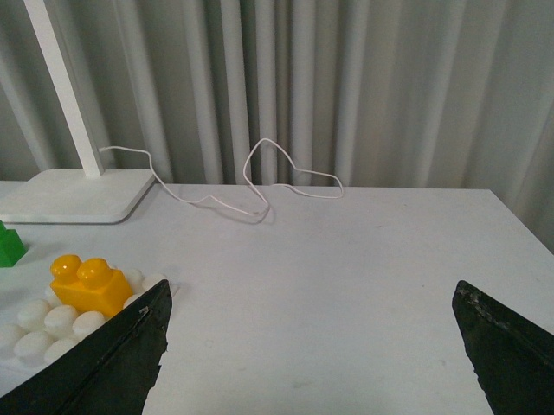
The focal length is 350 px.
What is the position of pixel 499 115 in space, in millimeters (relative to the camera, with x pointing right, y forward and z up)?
(374, 574, 162)

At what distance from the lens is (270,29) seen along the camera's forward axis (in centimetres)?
49.8

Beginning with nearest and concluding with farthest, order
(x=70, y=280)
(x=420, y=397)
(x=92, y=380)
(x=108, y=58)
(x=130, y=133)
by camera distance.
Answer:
1. (x=92, y=380)
2. (x=420, y=397)
3. (x=70, y=280)
4. (x=108, y=58)
5. (x=130, y=133)

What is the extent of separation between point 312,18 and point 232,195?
0.292 meters

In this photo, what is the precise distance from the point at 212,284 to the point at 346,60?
38.4cm

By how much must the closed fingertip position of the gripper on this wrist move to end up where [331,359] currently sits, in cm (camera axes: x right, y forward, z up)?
(4.1, 20.9, -11.1)

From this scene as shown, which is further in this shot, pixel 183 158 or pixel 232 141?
pixel 183 158

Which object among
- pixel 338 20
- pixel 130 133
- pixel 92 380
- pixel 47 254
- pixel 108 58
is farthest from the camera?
pixel 130 133

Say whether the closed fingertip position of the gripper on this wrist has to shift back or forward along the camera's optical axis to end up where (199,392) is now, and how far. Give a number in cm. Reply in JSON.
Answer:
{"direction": "forward", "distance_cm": 18.4}

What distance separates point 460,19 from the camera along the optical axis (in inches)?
18.61

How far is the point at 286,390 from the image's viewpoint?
285 millimetres

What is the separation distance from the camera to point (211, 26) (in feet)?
1.737

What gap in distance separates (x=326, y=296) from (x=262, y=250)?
0.363 ft

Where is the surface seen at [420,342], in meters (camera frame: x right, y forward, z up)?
(0.135, 0.323, -0.124)

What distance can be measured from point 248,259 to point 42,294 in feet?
0.770

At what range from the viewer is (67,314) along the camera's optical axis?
322 millimetres

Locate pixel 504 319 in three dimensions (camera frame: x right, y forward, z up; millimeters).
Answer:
(53, 80, -25)

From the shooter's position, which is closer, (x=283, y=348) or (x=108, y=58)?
(x=283, y=348)

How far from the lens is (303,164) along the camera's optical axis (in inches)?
23.70

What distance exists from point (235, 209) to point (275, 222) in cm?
7.0

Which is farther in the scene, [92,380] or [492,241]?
[492,241]

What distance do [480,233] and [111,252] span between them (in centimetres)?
50.1

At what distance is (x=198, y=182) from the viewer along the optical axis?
2.229 ft

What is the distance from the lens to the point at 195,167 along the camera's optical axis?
0.664m

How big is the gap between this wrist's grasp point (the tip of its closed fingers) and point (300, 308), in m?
0.275

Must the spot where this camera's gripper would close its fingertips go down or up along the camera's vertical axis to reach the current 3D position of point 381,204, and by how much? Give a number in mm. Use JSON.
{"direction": "up", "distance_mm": 34}

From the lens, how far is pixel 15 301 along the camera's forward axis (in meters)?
0.376
